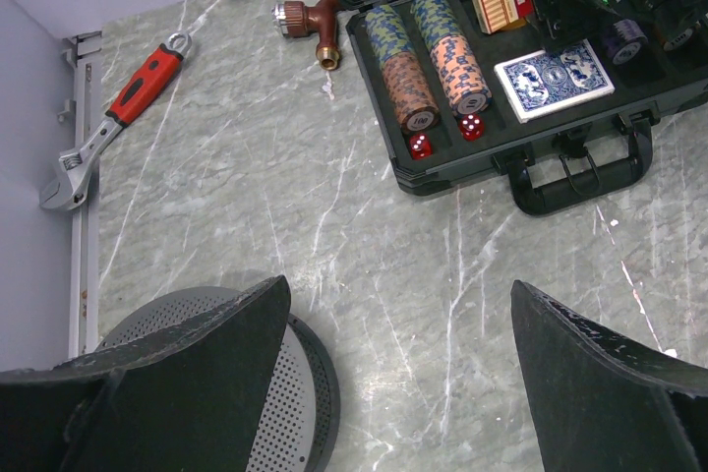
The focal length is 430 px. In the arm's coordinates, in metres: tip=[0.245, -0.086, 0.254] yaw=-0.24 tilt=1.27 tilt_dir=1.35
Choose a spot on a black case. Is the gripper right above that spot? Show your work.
Black case: pixel (667, 83)
Where the gripper would land: (429, 360)
Gap right in the picture ≈ 0.221 m
Gap up in the picture ≈ 0.236 m
Picture right, in the arm's axes = (cos(yaw), sin(yaw)) = (cos(-0.24), sin(-0.24)) = (0.971, -0.238)
Picture up, in the arm's axes = (-sin(yaw), cos(yaw)) = (0.238, 0.971)
Move = gap right * picture right + gap up * picture up = 0.221 * (0.971, -0.238) + 0.236 * (0.238, 0.971) = (0.271, 0.177) m
Target = tip + move = (0.245, -0.086) + (0.271, 0.177) = (0.516, 0.091) m
Distance to move = sqrt(0.271^2 + 0.177^2) = 0.324 m
Lined up (within 0.02 m)? 0.324 >= 0.02, so no
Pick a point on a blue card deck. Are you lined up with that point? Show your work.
Blue card deck: pixel (551, 83)
Where the gripper would land: (429, 360)
Gap right in the picture ≈ 0.116 m
Gap up in the picture ≈ 0.238 m
Picture right, in the arm's axes = (cos(yaw), sin(yaw)) = (cos(-0.24), sin(-0.24)) = (0.971, -0.238)
Picture up, in the arm's axes = (-sin(yaw), cos(yaw)) = (0.238, 0.971)
Move = gap right * picture right + gap up * picture up = 0.116 * (0.971, -0.238) + 0.238 * (0.238, 0.971) = (0.169, 0.203) m
Target = tip + move = (0.245, -0.086) + (0.169, 0.203) = (0.414, 0.117) m
Distance to move = sqrt(0.169^2 + 0.203^2) = 0.264 m
Lined up (within 0.02 m)? 0.264 >= 0.02, so no
